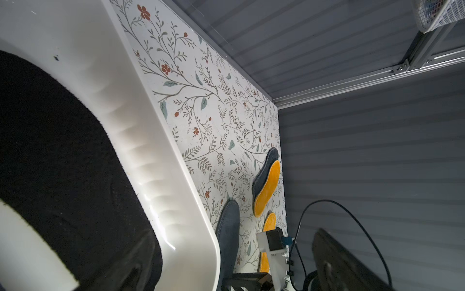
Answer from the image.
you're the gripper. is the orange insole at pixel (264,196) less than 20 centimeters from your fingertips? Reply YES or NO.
NO.
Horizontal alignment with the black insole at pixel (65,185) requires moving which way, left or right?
Left.
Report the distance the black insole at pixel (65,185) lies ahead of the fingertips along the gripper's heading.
1.7 inches.
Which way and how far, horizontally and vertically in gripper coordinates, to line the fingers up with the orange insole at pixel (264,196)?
Right 3.8 inches, then down 10.4 inches.
